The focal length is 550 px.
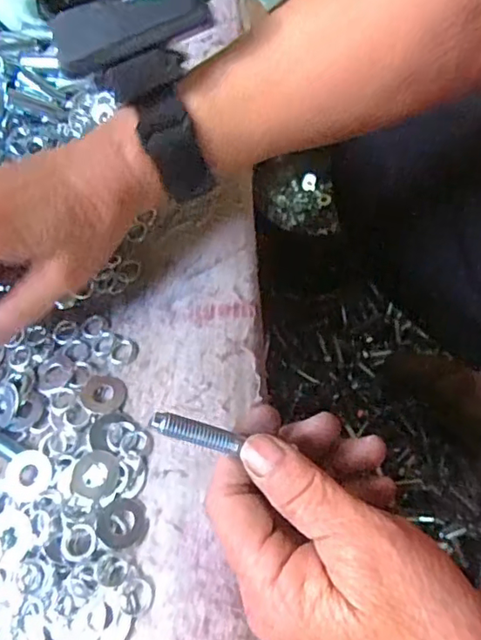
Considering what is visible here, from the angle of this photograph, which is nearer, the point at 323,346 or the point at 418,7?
the point at 418,7

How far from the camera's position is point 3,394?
28.6 centimetres

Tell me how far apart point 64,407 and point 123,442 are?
1.52 inches

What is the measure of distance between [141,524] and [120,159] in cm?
16.4

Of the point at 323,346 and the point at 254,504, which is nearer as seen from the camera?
the point at 254,504

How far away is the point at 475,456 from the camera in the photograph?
2.025 feet

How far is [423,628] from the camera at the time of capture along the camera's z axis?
0.543 feet

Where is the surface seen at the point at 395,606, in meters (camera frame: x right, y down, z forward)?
(0.046, 0.085, 0.167)

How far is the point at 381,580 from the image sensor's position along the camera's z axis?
0.17 metres

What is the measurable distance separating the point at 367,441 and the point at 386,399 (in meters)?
0.52

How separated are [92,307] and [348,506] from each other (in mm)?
184

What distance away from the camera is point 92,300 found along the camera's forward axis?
0.31 meters

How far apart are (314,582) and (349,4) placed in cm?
22.6

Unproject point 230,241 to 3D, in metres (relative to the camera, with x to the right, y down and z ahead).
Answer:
(-0.006, -0.044, 0.310)

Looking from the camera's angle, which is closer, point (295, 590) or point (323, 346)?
point (295, 590)

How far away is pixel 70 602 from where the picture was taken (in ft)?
0.75

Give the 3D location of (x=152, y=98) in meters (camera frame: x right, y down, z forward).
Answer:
(-0.040, -0.101, 0.249)

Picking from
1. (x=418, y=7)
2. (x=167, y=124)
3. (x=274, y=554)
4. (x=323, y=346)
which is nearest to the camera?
(x=274, y=554)

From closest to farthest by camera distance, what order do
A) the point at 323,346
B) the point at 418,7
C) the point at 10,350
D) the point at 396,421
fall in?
the point at 418,7
the point at 10,350
the point at 396,421
the point at 323,346

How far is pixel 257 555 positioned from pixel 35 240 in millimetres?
162

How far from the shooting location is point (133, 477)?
25.6 cm

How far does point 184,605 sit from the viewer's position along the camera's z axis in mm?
221

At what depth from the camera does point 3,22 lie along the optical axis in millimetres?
435
